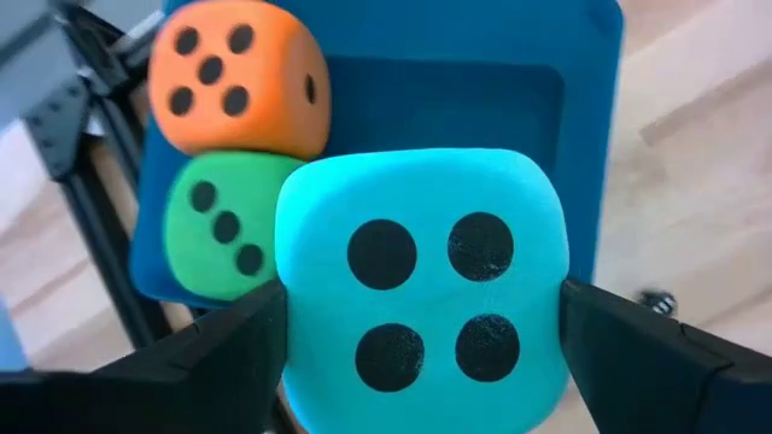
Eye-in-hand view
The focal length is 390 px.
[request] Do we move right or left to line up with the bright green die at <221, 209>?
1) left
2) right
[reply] 1) left
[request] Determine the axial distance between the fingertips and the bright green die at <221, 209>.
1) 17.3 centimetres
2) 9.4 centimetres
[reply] 2) 9.4 centimetres
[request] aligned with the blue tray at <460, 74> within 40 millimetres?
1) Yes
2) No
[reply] 2) No
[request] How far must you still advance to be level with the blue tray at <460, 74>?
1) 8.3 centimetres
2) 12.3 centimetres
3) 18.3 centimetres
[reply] 3) 18.3 centimetres
